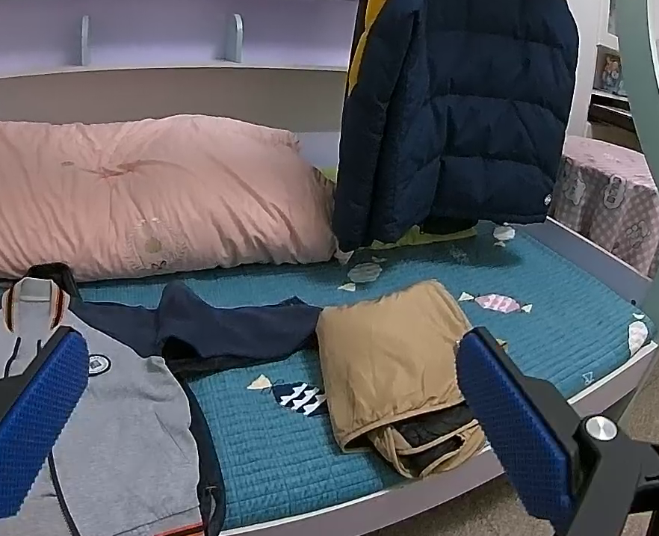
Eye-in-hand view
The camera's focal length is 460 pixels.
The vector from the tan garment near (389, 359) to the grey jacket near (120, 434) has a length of 0.391 m.
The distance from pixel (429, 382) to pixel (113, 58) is 1.242 m.
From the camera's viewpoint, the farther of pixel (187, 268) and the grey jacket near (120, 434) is pixel (187, 268).
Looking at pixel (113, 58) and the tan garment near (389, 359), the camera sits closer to the tan garment near (389, 359).
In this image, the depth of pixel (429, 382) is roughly 0.630 m.
